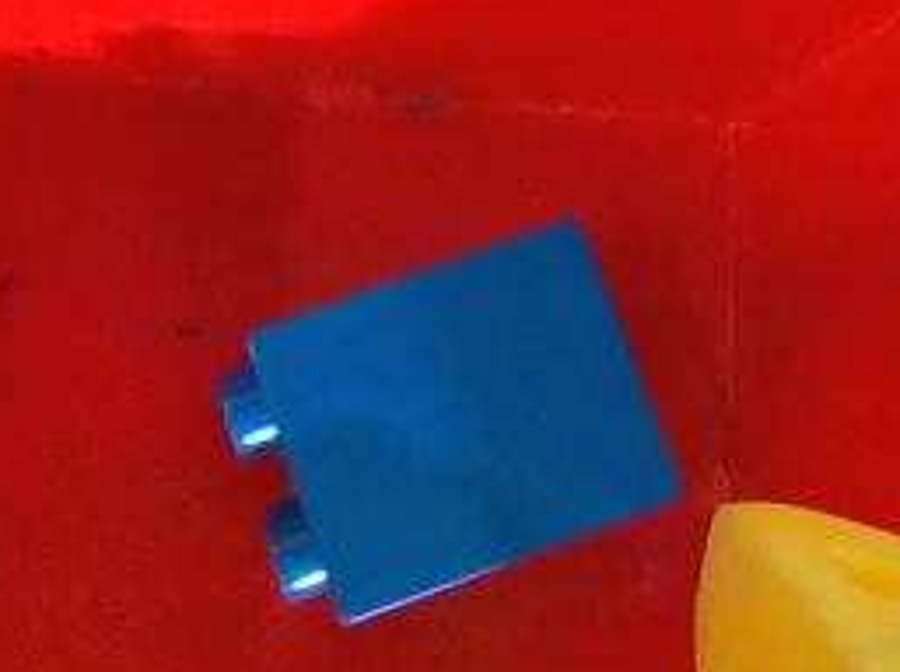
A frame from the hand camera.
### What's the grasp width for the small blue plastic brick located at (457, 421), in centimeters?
3.7 centimeters.

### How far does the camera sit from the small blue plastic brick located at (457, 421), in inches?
5.7 inches.

